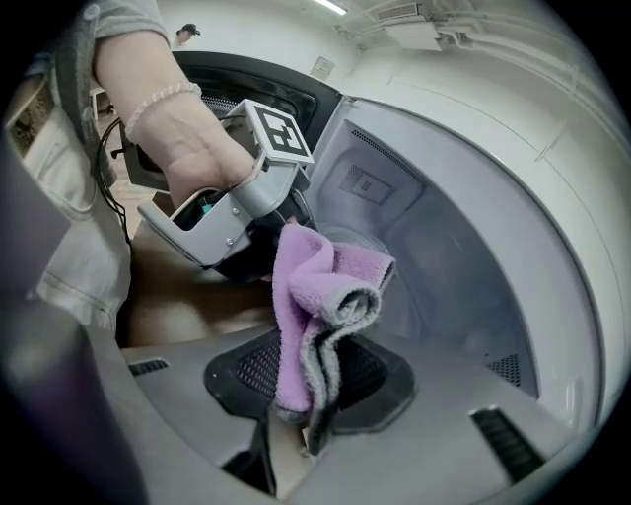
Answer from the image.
sensor-to-point at (258, 211) distance: 100 mm
the point at (372, 212) depth from viewpoint: 343 mm
the point at (257, 132) distance from lens: 91 mm
depth to the point at (396, 192): 308 mm
the point at (411, 282) depth from viewpoint: 316 mm
distance from camera to the point at (189, 187): 81 mm
